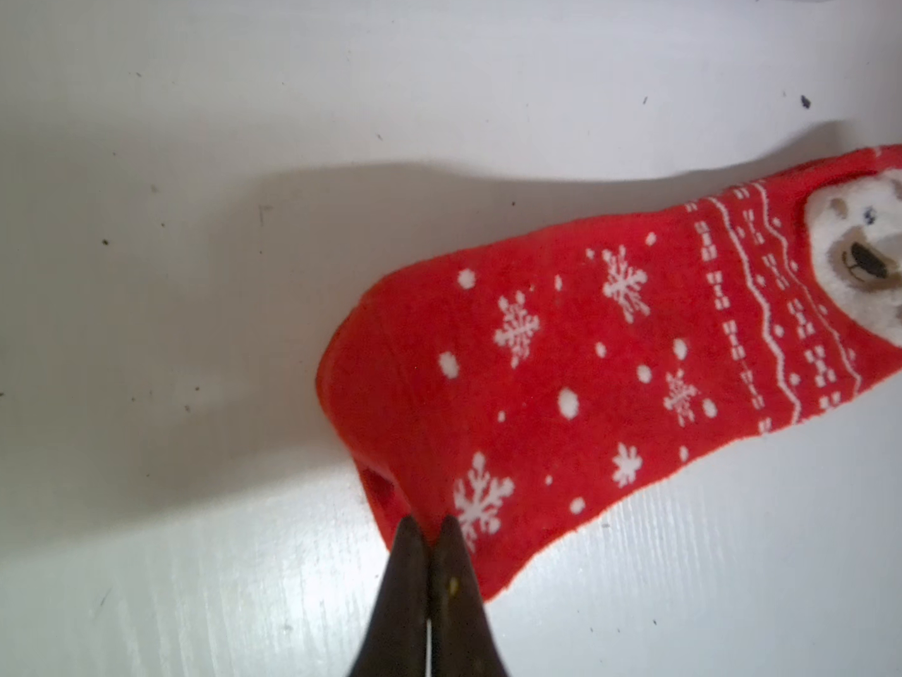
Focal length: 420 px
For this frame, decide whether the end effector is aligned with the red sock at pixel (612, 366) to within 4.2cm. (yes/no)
no
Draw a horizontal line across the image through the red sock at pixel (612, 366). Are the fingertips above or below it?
below
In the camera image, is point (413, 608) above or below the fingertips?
below
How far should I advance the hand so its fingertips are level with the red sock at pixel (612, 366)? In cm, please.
about 5.0cm
